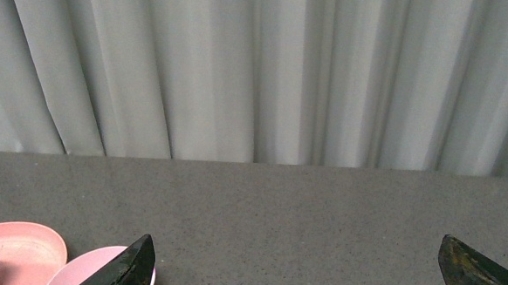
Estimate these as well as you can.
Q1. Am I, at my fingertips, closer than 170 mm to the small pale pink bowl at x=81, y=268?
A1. no

